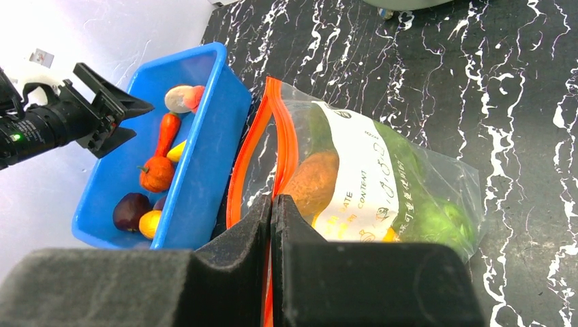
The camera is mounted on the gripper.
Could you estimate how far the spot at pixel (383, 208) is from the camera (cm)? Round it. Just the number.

18

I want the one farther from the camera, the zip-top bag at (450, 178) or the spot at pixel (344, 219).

zip-top bag at (450, 178)

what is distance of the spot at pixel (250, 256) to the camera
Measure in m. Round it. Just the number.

0.08

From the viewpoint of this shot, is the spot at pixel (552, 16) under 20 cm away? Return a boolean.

False

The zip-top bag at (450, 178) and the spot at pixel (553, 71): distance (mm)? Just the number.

168

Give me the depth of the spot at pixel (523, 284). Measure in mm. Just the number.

287

